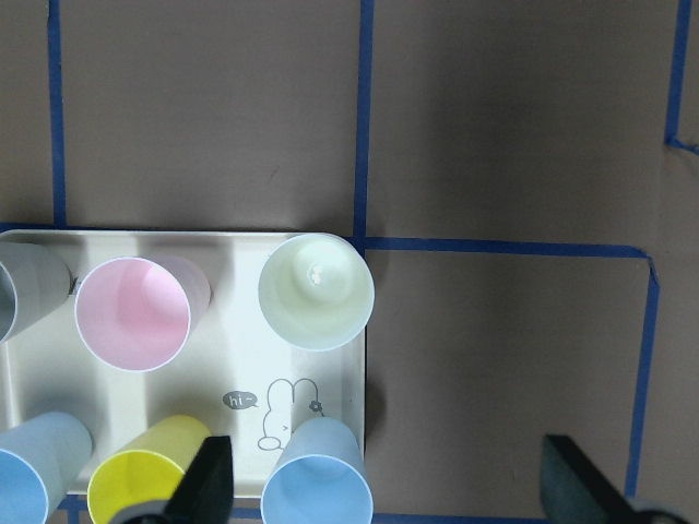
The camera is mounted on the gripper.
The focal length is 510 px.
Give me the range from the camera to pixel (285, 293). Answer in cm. about 39.6 cm
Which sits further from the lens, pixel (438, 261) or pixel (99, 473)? pixel (438, 261)
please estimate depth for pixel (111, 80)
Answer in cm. about 39.2 cm
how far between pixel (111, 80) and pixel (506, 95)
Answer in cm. about 30.5 cm
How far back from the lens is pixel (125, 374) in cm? about 42.3 cm
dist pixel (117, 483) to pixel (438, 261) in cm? about 29.5 cm
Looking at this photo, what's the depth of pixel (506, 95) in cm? about 39.1 cm
